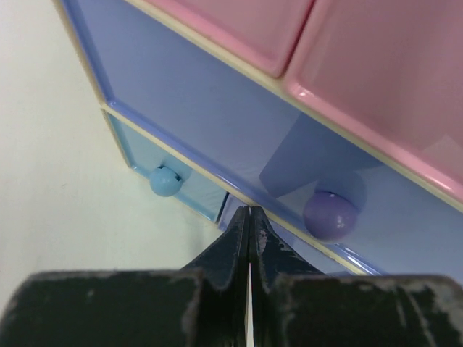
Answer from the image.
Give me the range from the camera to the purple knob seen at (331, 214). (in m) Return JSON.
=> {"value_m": 0.115}
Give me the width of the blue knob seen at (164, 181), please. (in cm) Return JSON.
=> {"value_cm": 2.0}
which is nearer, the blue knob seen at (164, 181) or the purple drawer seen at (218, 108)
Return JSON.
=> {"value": "purple drawer"}
